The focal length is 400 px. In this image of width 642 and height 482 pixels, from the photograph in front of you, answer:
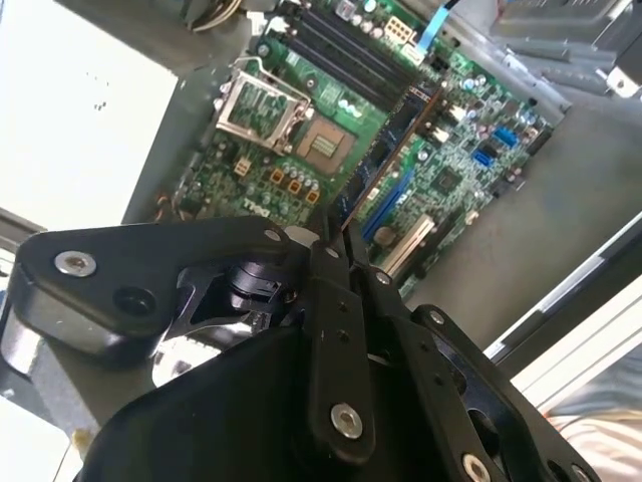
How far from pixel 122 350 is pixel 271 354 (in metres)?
0.027

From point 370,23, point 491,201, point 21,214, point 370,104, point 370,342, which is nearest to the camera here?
point 370,342

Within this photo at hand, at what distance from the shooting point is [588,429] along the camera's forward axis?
0.840m

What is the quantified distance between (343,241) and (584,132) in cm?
26.8

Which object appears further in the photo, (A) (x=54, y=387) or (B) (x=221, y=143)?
(B) (x=221, y=143)

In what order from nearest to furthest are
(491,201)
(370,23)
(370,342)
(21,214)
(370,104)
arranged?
(370,342)
(21,214)
(370,23)
(370,104)
(491,201)

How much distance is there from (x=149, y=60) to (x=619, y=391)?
1103 millimetres

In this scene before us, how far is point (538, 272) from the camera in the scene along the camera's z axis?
0.925 feet

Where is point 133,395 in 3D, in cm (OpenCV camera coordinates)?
(-3.1, 2.6, 6.5)

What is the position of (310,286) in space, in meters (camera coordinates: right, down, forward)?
(-0.002, 0.012, 0.102)

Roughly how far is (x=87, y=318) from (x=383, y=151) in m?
0.110

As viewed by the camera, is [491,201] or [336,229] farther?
[491,201]

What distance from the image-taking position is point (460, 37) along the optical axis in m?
0.310

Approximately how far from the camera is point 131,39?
0.625 feet

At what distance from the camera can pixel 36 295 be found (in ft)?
0.210

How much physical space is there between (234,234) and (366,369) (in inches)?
2.01

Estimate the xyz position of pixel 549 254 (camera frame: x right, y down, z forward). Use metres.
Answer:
(0.163, 0.010, 0.281)

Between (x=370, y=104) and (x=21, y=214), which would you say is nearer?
(x=21, y=214)

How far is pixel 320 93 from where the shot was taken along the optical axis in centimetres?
32.2

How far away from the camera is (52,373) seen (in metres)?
0.065

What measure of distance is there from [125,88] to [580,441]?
1.037 meters

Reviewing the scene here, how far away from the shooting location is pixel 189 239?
9.4cm

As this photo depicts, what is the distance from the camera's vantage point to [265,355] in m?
0.077
